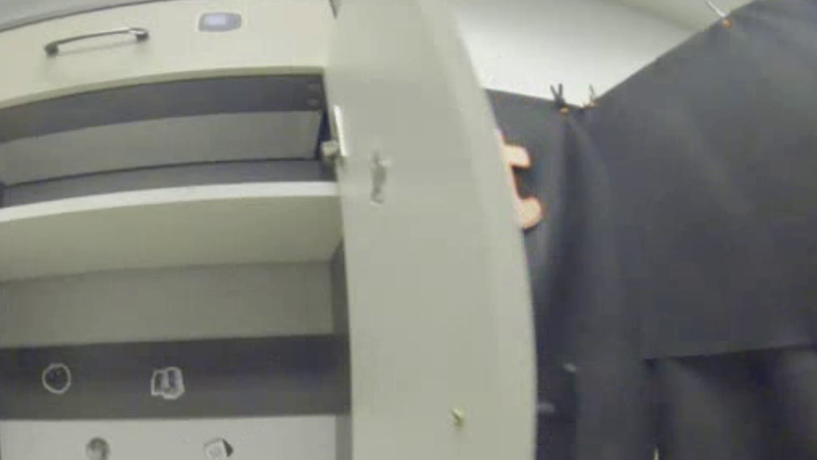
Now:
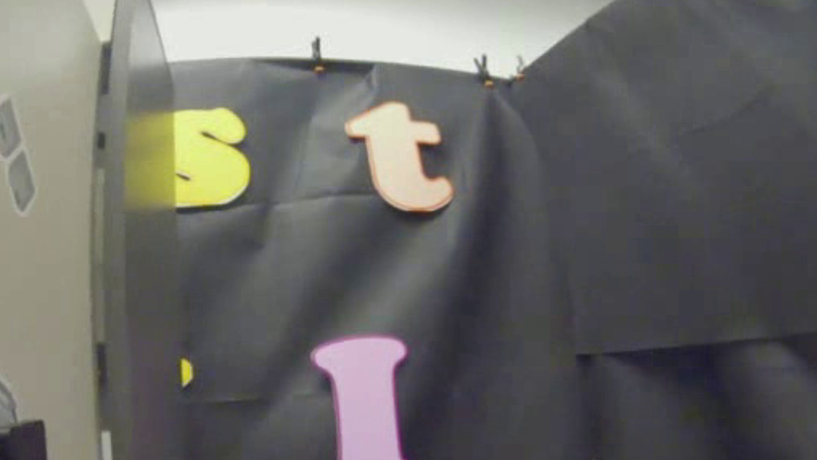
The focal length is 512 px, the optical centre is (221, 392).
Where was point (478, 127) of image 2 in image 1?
[558, 151]
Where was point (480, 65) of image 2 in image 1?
[556, 93]
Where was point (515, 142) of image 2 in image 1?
[589, 165]
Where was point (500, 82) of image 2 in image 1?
[575, 110]
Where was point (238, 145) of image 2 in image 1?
hidden
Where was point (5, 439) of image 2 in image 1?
moved
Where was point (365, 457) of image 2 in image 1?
hidden
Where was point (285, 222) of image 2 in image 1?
hidden
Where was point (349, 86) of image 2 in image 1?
hidden
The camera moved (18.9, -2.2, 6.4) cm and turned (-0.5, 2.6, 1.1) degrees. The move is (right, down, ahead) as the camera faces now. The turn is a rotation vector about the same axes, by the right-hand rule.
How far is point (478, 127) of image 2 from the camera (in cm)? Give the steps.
In image 1: (558, 151)
Lens distortion: too large to triangulate
Depth ≈ 82.2 cm
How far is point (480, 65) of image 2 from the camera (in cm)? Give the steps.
In image 1: (556, 93)
Lens distortion: too large to triangulate
Depth ≈ 82.5 cm
